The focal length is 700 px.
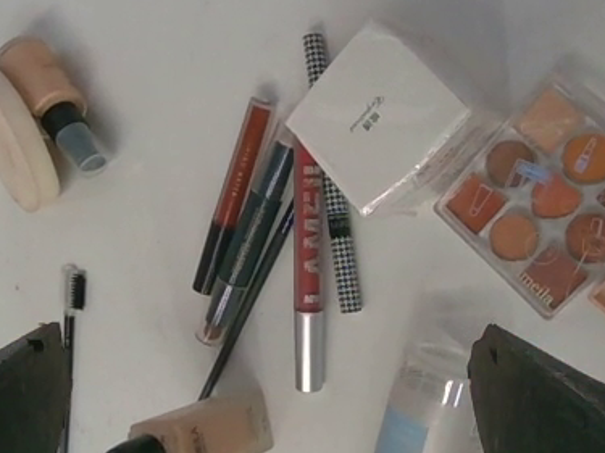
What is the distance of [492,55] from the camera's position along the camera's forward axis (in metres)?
0.284

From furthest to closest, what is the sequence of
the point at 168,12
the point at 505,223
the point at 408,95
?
the point at 168,12, the point at 505,223, the point at 408,95

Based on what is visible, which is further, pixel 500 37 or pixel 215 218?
pixel 215 218

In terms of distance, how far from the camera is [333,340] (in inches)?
12.97

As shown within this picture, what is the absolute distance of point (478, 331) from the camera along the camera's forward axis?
0.290 meters

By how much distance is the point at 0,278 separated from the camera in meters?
0.475

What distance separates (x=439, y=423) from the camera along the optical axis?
0.860ft

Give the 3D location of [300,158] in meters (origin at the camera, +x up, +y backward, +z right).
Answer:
(0.030, -0.314, -0.001)

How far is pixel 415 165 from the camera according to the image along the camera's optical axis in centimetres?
25.5

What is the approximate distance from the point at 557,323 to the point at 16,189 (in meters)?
0.330

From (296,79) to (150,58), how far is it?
0.325 ft

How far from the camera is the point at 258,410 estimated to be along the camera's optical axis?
1.140 ft

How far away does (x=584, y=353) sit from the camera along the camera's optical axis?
0.878 feet

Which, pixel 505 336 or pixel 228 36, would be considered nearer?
pixel 505 336

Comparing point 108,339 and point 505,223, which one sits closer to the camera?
point 505,223

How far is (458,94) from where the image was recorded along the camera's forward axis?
0.247 m

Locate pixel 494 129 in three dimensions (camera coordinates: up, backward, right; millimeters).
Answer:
(37, -272, 74)

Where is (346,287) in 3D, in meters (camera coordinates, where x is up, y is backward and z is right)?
(-0.028, -0.317, 0.019)

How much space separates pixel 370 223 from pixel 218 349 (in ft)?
0.373

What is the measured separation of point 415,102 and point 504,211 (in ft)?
0.200

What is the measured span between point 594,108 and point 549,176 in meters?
0.029

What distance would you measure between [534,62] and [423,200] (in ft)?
0.224

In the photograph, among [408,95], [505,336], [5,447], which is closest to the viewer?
[5,447]
